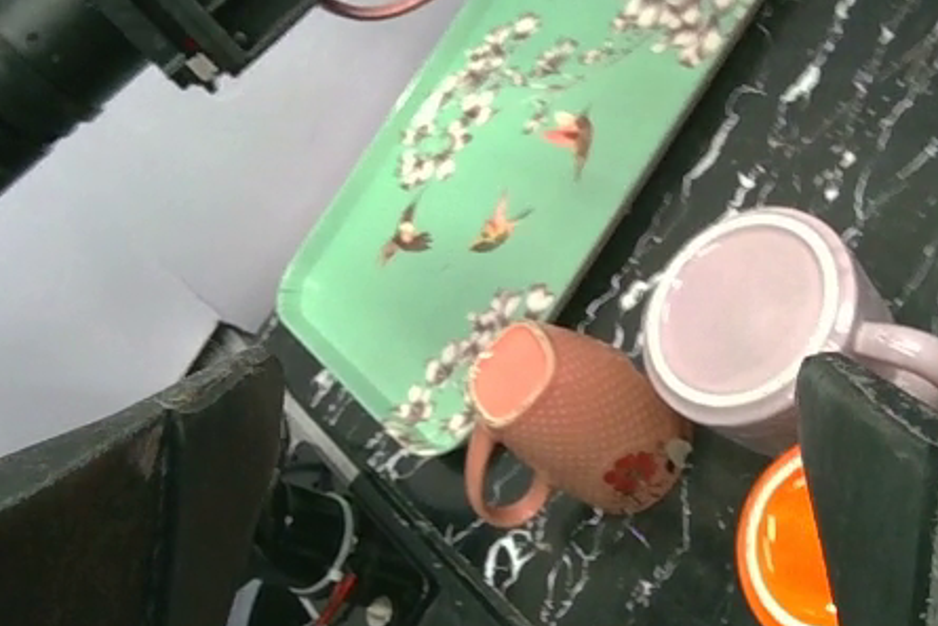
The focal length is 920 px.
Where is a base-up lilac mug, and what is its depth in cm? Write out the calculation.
Pixel: (764, 300)
Opposite edges: (727, 435), (872, 283)
Size in the image = √((872 - 727)² + (435 - 283)²) = 210 px
Actual size ≈ 8.7 cm
Distance from the camera = focal length × actual size / size in the image = 920 × 8.7 / 210 = 38.1 cm
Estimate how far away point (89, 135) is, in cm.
71.1
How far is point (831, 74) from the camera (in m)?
0.535
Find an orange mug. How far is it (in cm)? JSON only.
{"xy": [572, 409], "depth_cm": 42.4}
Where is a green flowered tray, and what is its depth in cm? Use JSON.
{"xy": [447, 251], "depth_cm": 67.3}
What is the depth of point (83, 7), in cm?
32.4
